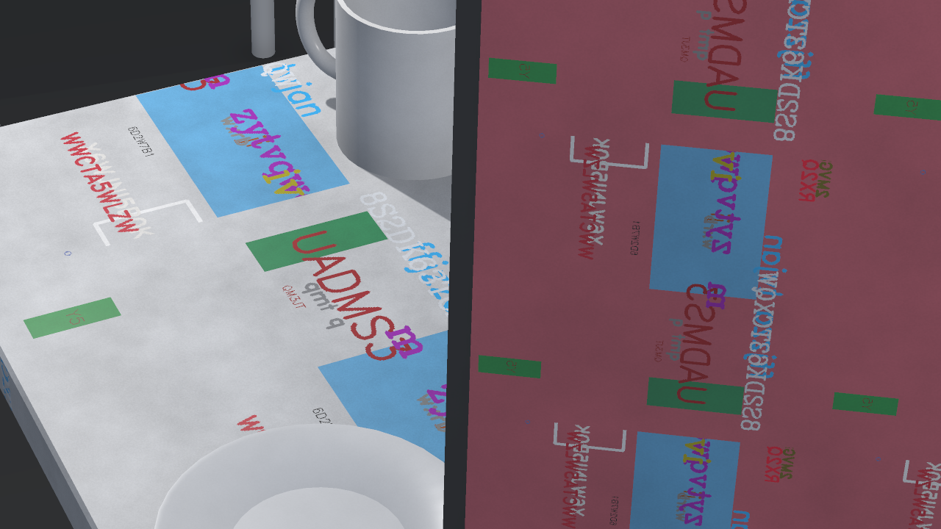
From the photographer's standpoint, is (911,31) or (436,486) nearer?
(911,31)

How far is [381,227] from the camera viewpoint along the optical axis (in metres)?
1.429

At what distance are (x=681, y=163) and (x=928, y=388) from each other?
13.6cm

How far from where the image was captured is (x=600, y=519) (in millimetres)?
1083

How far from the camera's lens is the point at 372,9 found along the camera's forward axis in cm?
148.4

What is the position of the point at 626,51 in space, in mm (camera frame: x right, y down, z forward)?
(55, -75, 948)

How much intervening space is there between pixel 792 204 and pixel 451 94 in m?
0.479

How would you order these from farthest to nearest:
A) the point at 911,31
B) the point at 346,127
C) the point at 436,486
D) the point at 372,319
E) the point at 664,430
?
the point at 346,127 > the point at 372,319 > the point at 436,486 > the point at 664,430 > the point at 911,31

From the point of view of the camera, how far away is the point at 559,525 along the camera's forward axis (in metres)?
1.089

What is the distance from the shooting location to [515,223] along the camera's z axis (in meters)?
1.000

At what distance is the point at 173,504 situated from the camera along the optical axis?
1234 mm

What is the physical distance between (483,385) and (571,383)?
0.113 feet

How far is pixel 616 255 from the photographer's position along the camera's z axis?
1.003 m

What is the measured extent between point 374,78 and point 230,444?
9.92 inches

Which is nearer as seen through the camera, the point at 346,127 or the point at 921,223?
the point at 921,223

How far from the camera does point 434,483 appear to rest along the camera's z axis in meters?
1.252

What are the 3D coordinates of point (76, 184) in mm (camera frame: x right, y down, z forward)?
(-211, -43, 1452)

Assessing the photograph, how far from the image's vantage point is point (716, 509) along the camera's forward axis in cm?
107.2

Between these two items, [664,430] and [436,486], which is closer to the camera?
[664,430]

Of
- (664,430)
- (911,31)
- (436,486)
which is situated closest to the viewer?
(911,31)

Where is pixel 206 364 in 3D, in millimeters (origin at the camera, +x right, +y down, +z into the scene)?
(-130, 49, 1336)

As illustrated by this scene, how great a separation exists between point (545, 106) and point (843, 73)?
0.106m

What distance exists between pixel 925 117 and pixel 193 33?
2409 millimetres
